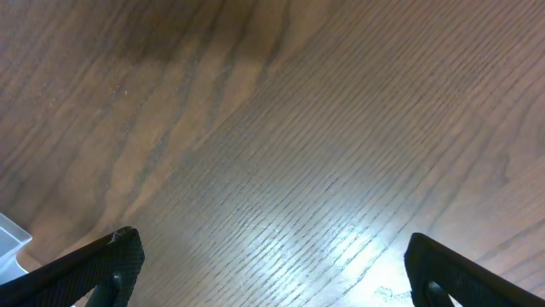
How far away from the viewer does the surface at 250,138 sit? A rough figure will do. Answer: 20 centimetres
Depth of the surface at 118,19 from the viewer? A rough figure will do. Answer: 18 centimetres
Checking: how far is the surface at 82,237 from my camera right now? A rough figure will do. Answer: 21 centimetres
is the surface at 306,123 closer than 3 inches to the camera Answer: no
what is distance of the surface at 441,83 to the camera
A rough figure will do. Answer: 19 centimetres
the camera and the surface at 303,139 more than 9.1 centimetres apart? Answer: yes
